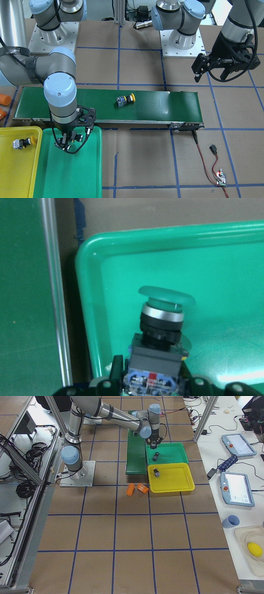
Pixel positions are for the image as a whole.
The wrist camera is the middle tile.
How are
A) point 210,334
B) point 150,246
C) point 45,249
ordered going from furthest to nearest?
point 210,334 > point 150,246 > point 45,249

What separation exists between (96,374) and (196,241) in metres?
0.179

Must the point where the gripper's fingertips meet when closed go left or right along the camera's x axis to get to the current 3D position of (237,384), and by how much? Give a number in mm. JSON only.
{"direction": "right", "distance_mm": 45}

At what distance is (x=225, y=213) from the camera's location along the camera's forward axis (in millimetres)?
195

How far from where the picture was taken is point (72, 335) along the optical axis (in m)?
0.221

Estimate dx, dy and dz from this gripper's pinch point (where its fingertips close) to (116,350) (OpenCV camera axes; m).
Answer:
(-0.031, 0.007, 0.070)

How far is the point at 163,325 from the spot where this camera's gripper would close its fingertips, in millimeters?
55

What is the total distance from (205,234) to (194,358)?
0.482 ft

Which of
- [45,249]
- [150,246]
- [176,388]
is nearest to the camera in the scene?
[176,388]

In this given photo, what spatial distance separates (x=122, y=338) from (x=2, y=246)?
0.486ft

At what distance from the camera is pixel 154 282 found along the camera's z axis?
0.688ft

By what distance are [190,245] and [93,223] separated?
10.1 centimetres

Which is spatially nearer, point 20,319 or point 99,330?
point 20,319

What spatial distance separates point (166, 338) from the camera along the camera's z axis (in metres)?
0.124

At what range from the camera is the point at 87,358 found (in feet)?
0.761

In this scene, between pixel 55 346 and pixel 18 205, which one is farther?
pixel 55 346

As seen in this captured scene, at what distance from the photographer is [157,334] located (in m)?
0.124

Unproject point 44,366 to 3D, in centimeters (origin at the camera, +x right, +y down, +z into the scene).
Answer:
(-7.6, 5.9, 16.3)

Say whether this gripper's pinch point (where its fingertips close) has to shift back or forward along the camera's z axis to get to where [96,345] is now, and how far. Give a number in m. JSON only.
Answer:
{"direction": "forward", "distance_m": 0.045}

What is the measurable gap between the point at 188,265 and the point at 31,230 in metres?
0.151

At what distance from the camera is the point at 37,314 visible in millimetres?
154

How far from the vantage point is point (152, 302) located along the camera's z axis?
13.0 cm

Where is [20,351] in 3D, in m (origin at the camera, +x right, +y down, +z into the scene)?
(-0.094, 0.045, 0.159)

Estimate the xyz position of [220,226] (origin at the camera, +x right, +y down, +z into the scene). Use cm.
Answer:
(8.7, -6.9, 18.8)

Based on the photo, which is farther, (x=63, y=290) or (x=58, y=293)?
(x=63, y=290)

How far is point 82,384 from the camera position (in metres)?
0.240

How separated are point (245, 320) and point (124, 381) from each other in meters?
0.178
